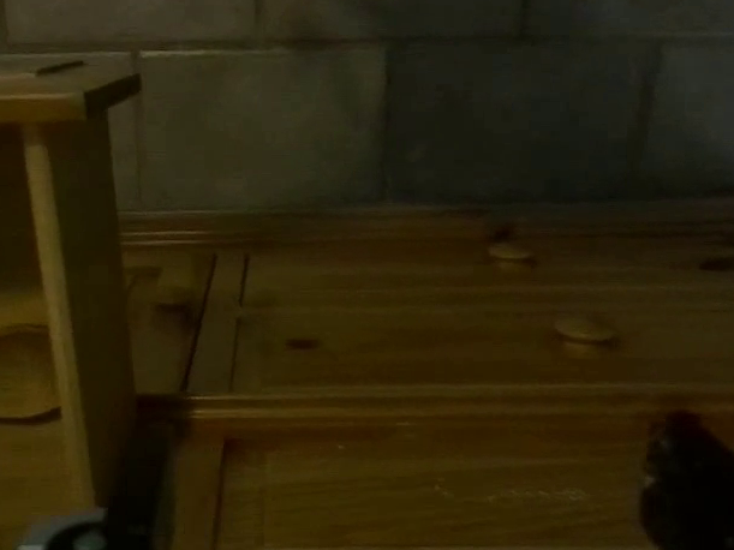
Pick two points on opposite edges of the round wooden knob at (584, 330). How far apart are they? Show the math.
True span: about 4.8 cm
Opposite edges: (555, 330), (616, 330)
Span in the image = 616 - 555 = 61 px
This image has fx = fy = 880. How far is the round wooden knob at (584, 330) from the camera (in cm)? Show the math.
Depth = focal length * true span / span in the image = 880 * 4.8 / 61 = 69.2 cm
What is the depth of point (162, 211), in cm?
109.0
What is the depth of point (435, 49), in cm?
104.5
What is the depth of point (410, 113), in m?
1.071
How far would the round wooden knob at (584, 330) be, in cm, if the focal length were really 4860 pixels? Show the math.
Depth = focal length * true span / span in the image = 4860 * 4.8 / 61 = 382.4 cm
